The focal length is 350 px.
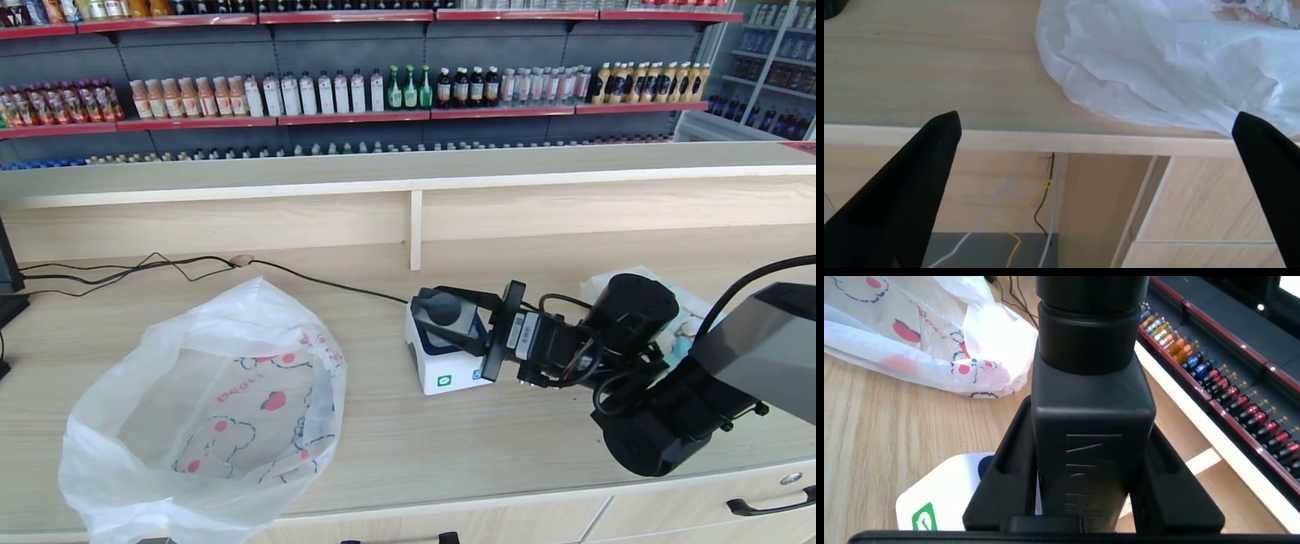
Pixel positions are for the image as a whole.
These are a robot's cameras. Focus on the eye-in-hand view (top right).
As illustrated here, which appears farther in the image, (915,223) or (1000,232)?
(1000,232)

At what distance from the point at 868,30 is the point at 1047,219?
913 mm

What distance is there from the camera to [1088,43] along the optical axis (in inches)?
12.05

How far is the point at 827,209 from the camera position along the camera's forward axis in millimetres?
1071

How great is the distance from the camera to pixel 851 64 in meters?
0.316

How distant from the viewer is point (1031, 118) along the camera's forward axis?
0.930 feet

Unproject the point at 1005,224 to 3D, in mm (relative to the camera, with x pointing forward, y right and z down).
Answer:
(1216, -191, 312)

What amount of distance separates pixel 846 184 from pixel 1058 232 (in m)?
0.662

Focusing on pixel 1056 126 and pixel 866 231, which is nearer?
pixel 866 231

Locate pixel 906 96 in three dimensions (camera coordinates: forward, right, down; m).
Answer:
(0.291, -0.126, -0.031)

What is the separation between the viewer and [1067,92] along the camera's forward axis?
0.293m

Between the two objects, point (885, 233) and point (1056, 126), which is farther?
point (1056, 126)

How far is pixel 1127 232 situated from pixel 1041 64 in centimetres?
21.9

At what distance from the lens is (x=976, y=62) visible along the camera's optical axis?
0.330 meters

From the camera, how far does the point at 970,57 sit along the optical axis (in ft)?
1.102

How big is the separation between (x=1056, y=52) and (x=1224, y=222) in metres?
0.250

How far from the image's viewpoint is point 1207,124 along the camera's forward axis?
26.8 cm
